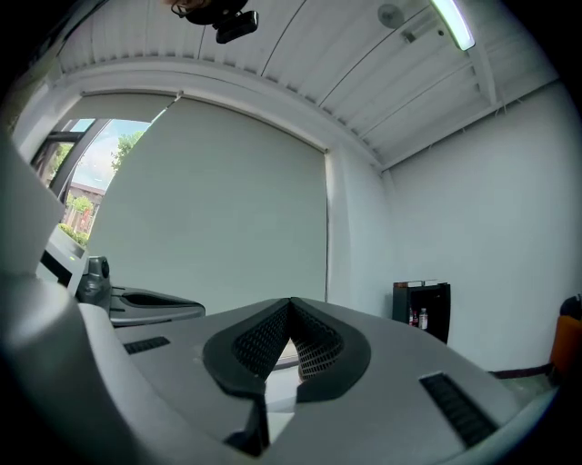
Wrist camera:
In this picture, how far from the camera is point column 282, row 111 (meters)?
1.173 m.
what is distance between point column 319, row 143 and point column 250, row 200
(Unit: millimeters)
1182 mm.
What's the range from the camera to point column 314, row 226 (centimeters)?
122.6 cm.
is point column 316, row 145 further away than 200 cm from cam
No.
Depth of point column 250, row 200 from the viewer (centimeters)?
97.6 cm.
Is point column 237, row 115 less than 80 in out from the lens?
Yes.
